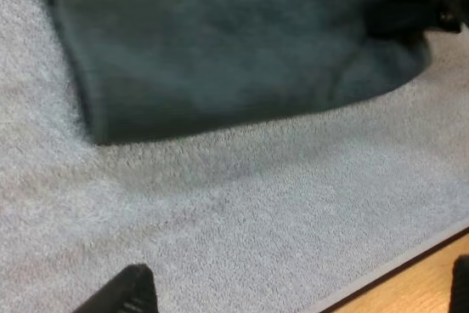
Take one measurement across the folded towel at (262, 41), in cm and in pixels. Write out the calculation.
Actual size ≈ 27.9 cm
Opposite edges: (63, 53), (407, 33)
Size in pixels = √((407 - 63)² + (53 - 33)²) = 345 px
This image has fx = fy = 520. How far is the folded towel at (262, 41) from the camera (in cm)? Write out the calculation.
Depth = focal length · actual size / size in pixels = 520 · 27.9 / 345 = 42.1 cm
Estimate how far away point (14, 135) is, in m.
0.307
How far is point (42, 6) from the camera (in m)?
0.339
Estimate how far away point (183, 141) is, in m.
0.359
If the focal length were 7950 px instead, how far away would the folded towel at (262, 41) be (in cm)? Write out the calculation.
Depth = focal length · actual size / size in pixels = 7950 · 27.9 / 345 = 642.9 cm
